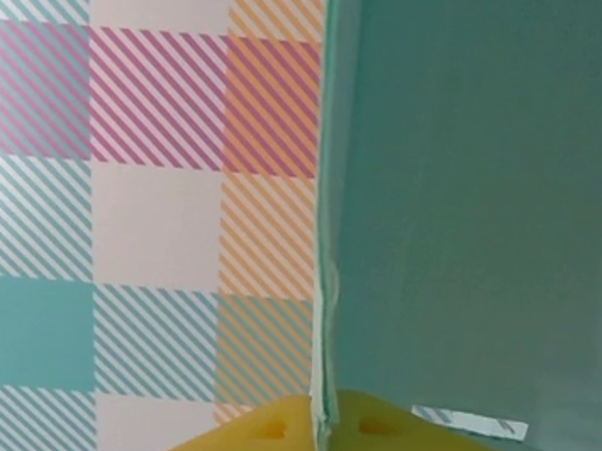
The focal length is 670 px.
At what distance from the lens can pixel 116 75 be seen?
42.2 cm

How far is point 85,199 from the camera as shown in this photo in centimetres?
45.0

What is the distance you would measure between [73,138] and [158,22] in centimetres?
9.5

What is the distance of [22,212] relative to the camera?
45.5cm

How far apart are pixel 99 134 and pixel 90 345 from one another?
0.505 ft

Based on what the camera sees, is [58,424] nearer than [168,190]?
No

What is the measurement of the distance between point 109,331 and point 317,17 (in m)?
0.262

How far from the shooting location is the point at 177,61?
41.7cm

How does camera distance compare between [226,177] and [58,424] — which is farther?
[58,424]

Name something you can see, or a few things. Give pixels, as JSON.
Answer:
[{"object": "teal panel", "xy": [599, 111]}]

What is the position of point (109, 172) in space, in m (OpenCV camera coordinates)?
(-0.127, -0.036, 0.443)

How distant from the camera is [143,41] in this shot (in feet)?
1.358

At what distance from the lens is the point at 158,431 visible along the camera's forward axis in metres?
0.506

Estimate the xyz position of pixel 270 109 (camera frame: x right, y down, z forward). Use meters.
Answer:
(-0.019, -0.075, 0.423)

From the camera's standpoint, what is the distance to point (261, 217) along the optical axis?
1.467 feet

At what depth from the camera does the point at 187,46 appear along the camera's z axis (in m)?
0.413

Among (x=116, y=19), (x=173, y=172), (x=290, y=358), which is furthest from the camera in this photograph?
(x=290, y=358)

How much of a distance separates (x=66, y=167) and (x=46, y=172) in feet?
0.048
